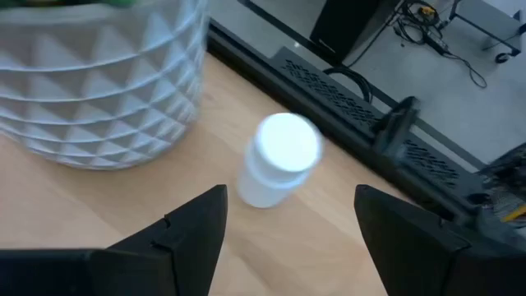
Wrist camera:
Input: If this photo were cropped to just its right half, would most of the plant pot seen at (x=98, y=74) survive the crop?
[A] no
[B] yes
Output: A
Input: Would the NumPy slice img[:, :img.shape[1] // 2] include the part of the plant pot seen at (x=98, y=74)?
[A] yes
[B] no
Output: A
